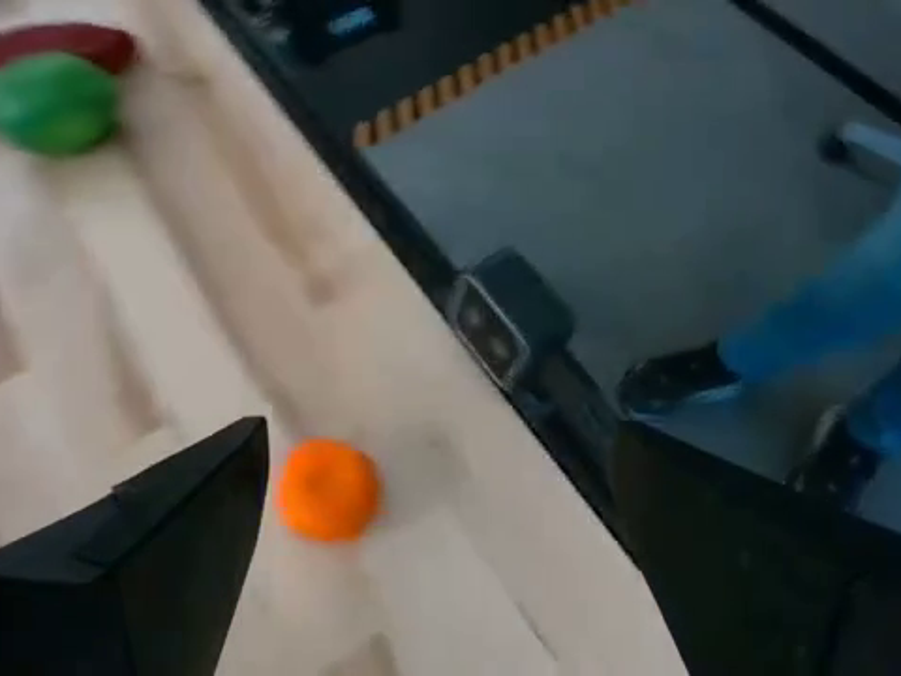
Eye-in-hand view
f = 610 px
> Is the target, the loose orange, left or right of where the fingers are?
left
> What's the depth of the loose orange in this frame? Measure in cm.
23.8cm
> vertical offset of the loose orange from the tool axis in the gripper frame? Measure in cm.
down 8.0cm
